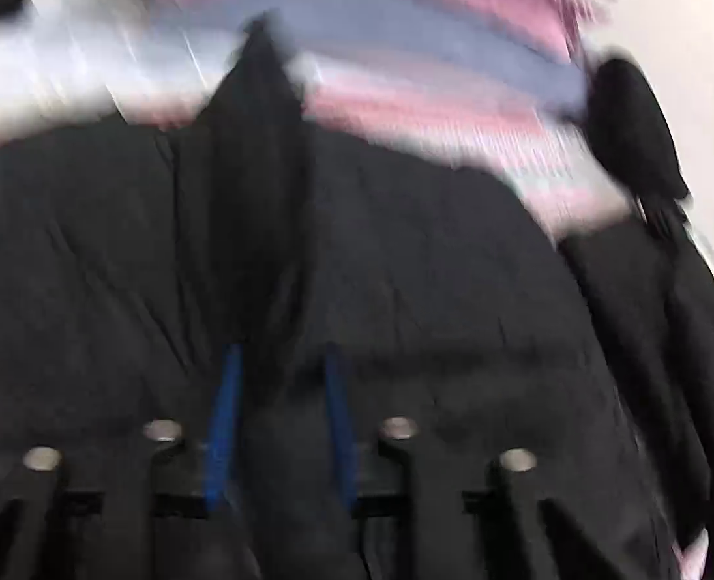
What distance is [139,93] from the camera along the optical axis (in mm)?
358

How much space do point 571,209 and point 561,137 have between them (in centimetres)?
19.3

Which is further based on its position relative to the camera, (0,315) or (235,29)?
(235,29)

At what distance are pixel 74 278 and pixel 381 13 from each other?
47.5cm

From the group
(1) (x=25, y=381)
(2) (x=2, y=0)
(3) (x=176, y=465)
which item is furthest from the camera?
(2) (x=2, y=0)

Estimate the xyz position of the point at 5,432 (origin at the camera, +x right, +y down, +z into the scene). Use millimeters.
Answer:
(-138, 63, 109)

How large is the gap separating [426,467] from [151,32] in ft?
1.63

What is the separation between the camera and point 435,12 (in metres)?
0.44

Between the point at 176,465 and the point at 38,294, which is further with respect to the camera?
the point at 38,294

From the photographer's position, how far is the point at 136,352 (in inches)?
5.81

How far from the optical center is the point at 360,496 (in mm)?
71

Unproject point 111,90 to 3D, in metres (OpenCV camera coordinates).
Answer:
(-0.264, -0.221, 0.342)

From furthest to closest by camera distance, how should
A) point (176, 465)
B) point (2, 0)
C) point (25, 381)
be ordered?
point (2, 0) > point (25, 381) > point (176, 465)

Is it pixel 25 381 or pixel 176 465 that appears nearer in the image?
pixel 176 465

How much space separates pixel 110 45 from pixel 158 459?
480 millimetres

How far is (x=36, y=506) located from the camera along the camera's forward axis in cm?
4.5

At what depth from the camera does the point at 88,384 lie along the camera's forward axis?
134mm

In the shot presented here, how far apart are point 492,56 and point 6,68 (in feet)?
2.19

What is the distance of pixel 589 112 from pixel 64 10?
95.0 cm

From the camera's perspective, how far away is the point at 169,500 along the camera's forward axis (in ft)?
0.21

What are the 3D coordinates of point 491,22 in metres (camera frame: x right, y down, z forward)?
(0.218, -0.378, 0.469)

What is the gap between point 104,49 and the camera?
0.33 meters

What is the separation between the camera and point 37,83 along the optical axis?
30.0 centimetres
